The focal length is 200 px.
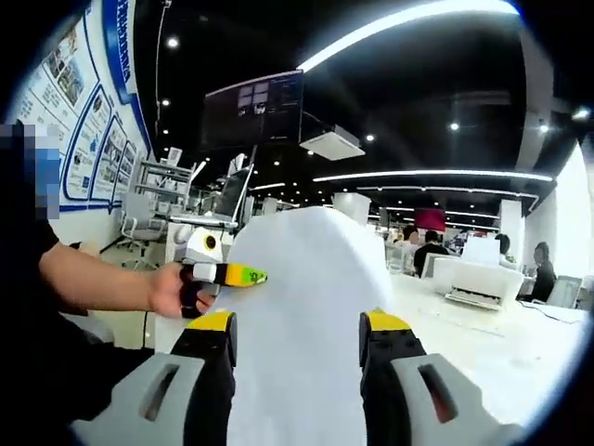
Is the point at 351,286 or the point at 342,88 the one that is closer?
the point at 351,286

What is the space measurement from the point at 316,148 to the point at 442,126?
7.751 feet

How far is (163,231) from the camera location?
2.350m

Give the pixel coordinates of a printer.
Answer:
[478, 282]

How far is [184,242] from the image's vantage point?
275 millimetres

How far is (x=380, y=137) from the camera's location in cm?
306.4

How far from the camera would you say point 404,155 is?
3399 millimetres

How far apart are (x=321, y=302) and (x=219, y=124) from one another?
3.177ft

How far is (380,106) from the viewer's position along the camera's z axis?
2297 millimetres

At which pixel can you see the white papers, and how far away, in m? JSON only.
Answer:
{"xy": [299, 307], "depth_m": 0.196}

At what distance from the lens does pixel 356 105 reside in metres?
2.435

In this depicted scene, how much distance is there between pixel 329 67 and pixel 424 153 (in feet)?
8.255

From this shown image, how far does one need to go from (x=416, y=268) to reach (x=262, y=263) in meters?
2.562

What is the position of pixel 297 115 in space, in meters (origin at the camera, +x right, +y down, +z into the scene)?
(0.001, -0.444, 0.702)

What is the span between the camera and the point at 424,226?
261.3 cm

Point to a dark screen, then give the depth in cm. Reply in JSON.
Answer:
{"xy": [253, 110], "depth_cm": 75.7}

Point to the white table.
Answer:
(483, 339)

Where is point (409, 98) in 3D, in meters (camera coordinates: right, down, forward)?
(1.528, -1.738, 1.909)

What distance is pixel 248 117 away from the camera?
77.4 centimetres

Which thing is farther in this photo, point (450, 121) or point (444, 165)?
point (444, 165)

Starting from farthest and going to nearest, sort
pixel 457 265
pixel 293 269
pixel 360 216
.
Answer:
pixel 360 216
pixel 457 265
pixel 293 269
